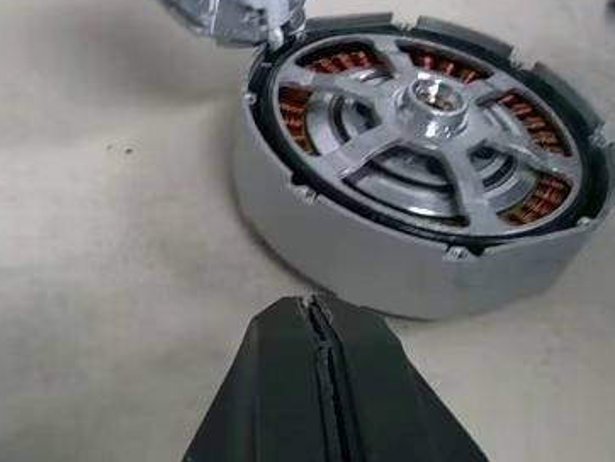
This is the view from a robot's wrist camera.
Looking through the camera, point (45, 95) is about 19.3 centimeters away.
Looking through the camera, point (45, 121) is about 18.6 centimeters away.
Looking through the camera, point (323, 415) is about 6.7 centimeters away.
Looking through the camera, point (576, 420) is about 15.1 centimeters away.
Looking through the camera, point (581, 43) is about 26.5 centimeters away.
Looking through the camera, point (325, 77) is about 17.8 centimeters away.
